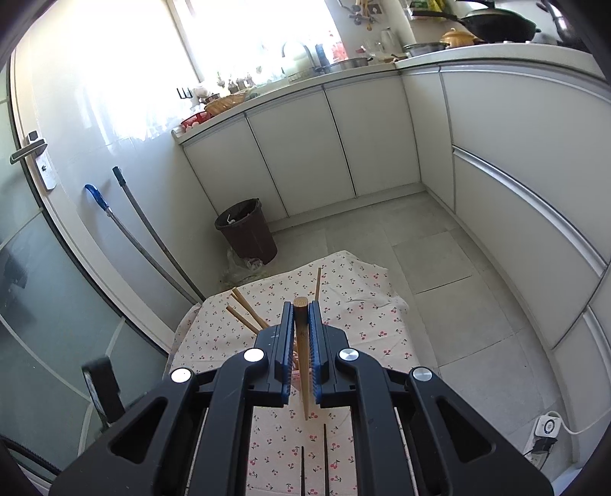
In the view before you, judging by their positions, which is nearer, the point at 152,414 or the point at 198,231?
the point at 152,414

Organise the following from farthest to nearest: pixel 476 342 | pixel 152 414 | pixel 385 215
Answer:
pixel 385 215, pixel 476 342, pixel 152 414

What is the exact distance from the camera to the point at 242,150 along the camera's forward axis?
1.106 meters

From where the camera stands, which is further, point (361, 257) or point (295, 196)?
point (295, 196)

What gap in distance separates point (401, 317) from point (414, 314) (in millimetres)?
303

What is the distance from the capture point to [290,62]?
1145mm

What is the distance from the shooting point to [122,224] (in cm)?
64.2

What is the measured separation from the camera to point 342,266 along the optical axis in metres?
0.629

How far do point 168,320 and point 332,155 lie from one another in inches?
41.63

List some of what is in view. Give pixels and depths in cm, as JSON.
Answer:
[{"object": "single wooden chopstick", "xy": [303, 351], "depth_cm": 12.1}, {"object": "brown bin", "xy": [248, 229], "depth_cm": 108.3}, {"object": "cherry-print cloth", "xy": [367, 305], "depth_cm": 50.8}]

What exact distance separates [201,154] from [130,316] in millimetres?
936

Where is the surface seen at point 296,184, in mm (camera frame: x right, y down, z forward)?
(-24, -362, 1230)

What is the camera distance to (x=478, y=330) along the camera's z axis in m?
0.560

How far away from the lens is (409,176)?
1.182 metres

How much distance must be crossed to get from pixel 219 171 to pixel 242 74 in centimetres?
84.3

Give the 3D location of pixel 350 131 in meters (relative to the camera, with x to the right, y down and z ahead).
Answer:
(0.243, -0.599, 1.042)

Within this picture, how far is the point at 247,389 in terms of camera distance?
65 millimetres

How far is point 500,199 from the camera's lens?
1.694 ft
